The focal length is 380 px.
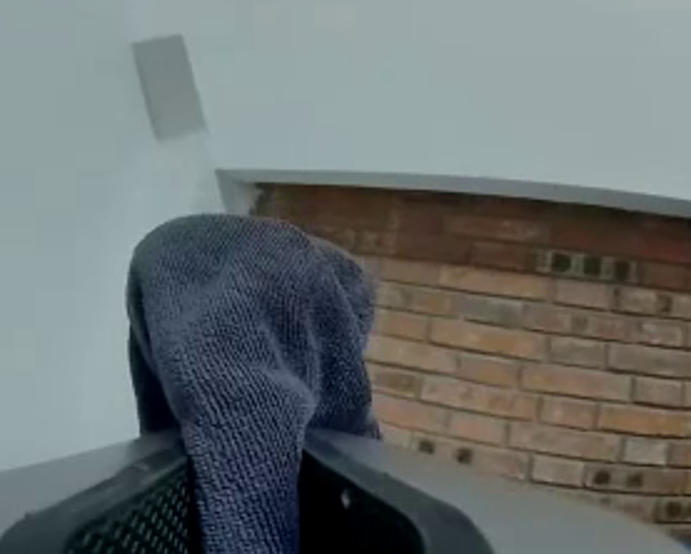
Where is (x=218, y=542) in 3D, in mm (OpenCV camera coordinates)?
(-27, 65, 79)

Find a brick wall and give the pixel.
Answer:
[687,363]

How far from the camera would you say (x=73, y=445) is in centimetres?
54.4

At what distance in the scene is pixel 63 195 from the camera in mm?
532

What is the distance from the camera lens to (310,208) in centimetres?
89.5

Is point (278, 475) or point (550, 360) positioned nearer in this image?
point (278, 475)

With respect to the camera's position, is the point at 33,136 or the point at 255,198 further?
the point at 255,198

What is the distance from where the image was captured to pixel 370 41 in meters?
0.77

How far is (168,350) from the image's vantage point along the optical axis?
89 millimetres

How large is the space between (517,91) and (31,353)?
996mm

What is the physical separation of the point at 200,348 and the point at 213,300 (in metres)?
0.01

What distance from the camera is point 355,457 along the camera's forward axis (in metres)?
0.09

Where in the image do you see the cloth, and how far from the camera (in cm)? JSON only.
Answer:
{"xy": [248, 363], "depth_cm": 9.2}

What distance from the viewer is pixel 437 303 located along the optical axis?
0.80 metres

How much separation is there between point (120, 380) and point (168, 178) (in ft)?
1.49

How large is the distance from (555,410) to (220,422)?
31.59 inches

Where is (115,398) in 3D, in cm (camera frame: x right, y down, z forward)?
(-43.7, 25.1, 63.8)

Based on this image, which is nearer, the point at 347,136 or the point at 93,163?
the point at 93,163

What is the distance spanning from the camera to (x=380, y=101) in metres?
0.74
